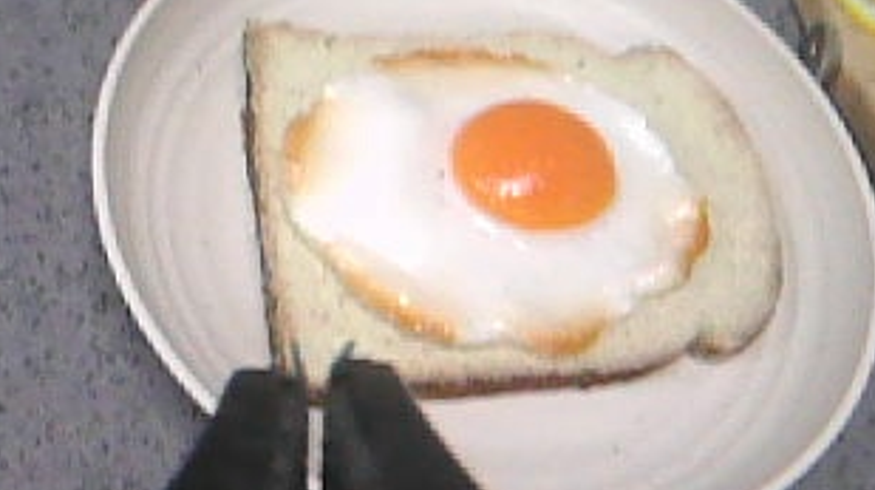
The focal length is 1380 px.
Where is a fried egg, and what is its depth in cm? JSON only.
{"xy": [482, 194], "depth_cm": 33.9}
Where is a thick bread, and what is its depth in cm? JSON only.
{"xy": [709, 315], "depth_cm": 33.9}
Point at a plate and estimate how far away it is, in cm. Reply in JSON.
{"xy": [638, 465], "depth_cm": 32.6}
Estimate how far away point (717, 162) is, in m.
0.364
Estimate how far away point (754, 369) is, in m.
0.344
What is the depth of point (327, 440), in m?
0.113
